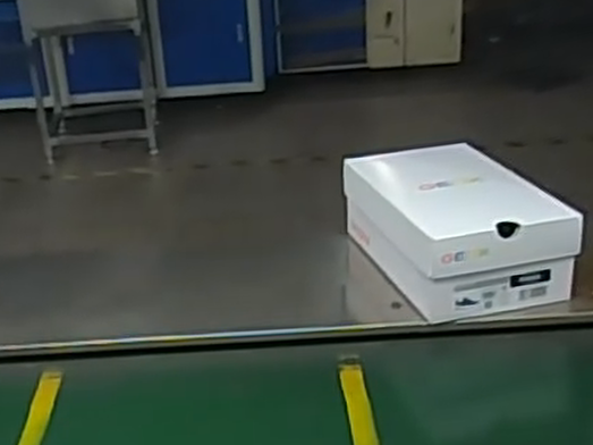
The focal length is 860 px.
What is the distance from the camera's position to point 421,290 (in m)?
1.03

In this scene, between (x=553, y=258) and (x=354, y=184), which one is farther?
(x=354, y=184)

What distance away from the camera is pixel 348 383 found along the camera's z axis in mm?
959

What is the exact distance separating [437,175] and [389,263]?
0.14 metres

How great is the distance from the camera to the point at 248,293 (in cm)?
111.8

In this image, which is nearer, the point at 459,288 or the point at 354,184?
the point at 459,288

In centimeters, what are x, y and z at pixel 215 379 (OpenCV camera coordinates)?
(-9.2, 18.0, 98.2)

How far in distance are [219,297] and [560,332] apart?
42.7 centimetres

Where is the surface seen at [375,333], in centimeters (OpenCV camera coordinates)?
(9.3, 13.0, 102.2)

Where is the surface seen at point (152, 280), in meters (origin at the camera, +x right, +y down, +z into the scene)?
(-0.196, 0.080, 1.160)

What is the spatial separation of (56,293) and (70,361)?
0.15 meters

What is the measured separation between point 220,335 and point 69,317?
203 mm

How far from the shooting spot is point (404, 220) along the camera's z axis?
1.06 metres

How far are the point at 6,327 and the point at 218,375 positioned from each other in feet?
0.96

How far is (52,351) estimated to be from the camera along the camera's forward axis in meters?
1.03

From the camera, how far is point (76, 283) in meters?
1.16

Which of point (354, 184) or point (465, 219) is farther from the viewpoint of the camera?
point (354, 184)

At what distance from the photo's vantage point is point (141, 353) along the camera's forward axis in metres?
1.02

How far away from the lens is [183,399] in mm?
958

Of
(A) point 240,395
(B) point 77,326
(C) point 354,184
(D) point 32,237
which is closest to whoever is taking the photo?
(A) point 240,395

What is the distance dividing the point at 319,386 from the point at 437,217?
0.25 meters

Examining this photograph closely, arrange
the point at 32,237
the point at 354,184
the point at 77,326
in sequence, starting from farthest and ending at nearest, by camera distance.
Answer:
the point at 32,237 > the point at 354,184 > the point at 77,326

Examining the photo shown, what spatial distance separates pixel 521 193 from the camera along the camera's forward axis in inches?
42.38
